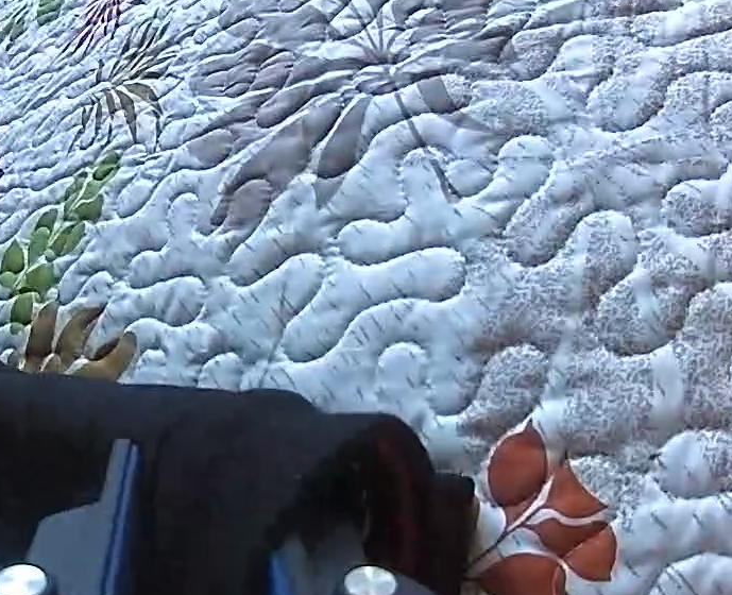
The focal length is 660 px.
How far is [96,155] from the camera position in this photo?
0.997 feet

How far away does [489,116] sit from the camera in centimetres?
20.5

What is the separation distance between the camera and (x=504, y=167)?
19.6cm

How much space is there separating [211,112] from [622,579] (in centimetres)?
23.6

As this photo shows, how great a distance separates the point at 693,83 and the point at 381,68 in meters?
0.114

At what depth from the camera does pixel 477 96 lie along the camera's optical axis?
0.689 feet

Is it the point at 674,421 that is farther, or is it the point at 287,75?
the point at 287,75

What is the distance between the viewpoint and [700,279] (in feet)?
0.512

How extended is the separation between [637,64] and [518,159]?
0.052 metres

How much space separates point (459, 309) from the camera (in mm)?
187

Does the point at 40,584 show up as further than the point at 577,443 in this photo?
No

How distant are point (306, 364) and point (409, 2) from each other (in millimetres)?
147

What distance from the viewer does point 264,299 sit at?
220 mm

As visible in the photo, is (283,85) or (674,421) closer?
(674,421)

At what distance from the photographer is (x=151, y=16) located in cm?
33.4

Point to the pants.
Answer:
[1, 457]

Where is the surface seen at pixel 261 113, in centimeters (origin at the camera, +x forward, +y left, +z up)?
(25.3, 4.0, 7.4)

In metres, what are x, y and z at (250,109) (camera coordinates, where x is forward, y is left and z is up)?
(0.258, 0.045, 0.077)
